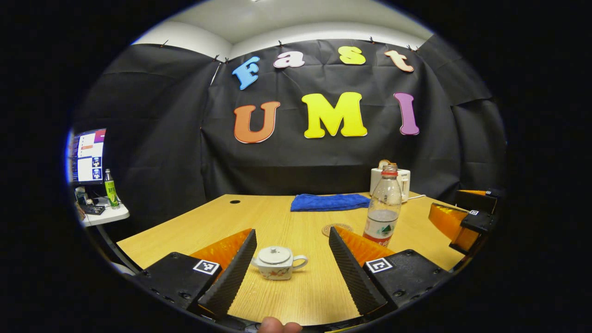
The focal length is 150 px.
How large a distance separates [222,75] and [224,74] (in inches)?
0.73

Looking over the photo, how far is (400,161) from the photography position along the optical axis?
2.220ft

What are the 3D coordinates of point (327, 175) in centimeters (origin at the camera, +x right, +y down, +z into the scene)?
(17.0, 3.9, 75.4)

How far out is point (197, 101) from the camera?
81.3 cm

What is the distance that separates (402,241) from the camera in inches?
9.97

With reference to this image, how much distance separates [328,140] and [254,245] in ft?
2.324

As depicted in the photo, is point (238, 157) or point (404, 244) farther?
point (238, 157)

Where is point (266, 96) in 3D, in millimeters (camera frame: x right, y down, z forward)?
(-186, -523, 839)

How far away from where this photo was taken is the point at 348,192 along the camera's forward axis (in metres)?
0.753

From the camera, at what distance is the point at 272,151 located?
2.627 ft

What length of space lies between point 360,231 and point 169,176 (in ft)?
3.223

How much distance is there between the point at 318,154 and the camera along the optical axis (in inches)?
29.81

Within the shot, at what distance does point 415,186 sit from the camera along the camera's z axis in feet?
2.127

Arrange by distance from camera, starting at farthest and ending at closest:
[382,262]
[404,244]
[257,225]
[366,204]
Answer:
[366,204], [257,225], [404,244], [382,262]

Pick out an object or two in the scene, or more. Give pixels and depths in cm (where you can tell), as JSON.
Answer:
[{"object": "water bottle", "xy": [383, 210]}, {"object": "coaster", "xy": [327, 231]}, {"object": "blue cloth", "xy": [329, 202], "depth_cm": 56.8}, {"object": "teapot", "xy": [276, 262], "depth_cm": 17.5}]

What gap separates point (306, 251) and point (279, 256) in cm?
12.6

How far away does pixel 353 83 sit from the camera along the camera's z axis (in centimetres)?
71.2

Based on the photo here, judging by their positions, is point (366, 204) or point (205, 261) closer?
point (205, 261)
